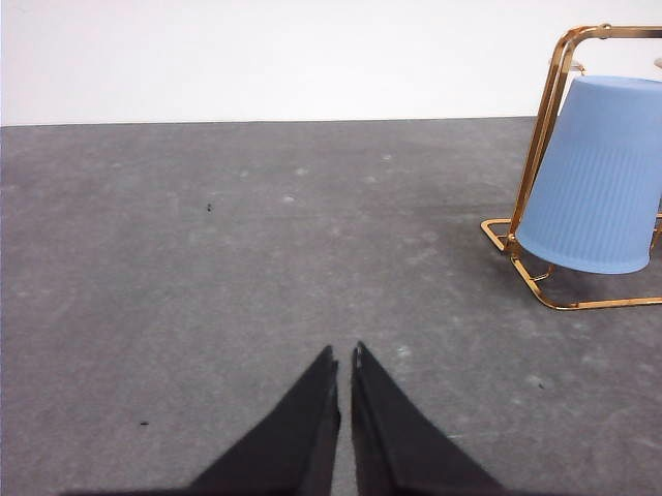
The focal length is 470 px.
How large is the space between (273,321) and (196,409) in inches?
3.10

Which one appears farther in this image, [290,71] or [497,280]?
[290,71]

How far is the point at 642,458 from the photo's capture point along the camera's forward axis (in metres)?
0.234

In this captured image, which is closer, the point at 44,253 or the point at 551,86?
the point at 551,86

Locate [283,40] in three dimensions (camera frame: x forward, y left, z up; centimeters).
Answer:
(64.7, 8.3, 28.4)

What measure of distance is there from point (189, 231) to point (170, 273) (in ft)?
0.212

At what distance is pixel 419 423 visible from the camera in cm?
8.6

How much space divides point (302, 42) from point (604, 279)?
493 mm

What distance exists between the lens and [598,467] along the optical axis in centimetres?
22.9

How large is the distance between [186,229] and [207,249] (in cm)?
4.2

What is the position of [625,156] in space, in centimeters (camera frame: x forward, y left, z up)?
(27.0, -16.0, 5.2)

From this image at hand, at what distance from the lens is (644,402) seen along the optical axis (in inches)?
10.40

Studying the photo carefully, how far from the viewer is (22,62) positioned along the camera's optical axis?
0.628 m

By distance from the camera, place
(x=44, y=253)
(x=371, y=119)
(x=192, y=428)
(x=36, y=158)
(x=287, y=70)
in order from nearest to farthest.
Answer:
(x=192, y=428) < (x=44, y=253) < (x=36, y=158) < (x=287, y=70) < (x=371, y=119)

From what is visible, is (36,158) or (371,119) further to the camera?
(371,119)

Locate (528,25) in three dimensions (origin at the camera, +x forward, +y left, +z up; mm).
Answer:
(668, -259, 314)

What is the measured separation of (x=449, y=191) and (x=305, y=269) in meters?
0.207

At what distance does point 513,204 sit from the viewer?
0.478 metres

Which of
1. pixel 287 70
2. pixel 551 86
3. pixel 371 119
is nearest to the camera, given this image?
pixel 551 86

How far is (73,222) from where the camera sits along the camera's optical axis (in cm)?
42.7

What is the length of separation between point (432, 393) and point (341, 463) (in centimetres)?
6.7

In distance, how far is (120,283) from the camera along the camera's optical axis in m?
0.348

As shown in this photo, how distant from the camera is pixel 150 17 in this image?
24.27 inches
